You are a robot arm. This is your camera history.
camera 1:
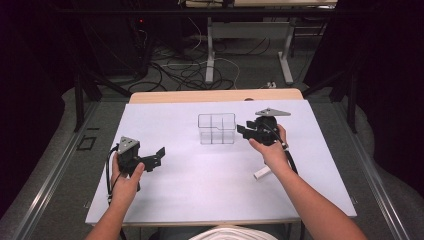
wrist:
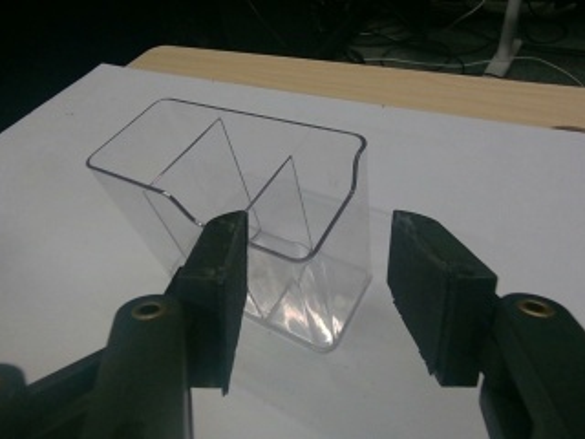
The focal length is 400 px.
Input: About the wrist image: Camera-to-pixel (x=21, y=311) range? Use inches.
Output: 10.6
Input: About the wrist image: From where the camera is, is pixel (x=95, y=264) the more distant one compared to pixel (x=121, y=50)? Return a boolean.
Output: False
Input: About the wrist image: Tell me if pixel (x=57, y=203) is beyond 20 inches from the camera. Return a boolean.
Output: False
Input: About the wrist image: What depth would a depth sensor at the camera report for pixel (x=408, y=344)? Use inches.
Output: 8.2
